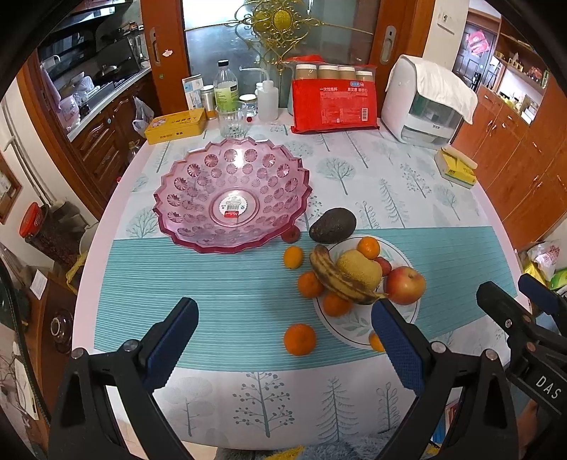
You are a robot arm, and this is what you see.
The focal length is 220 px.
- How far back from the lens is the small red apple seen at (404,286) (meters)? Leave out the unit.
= 0.287
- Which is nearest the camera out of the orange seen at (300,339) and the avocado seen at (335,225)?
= orange
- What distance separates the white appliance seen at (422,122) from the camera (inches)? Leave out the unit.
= 19.3
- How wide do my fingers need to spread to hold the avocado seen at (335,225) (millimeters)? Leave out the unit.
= 76
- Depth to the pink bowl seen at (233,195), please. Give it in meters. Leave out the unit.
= 0.427
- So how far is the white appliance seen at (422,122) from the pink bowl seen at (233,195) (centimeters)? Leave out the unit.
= 59.1
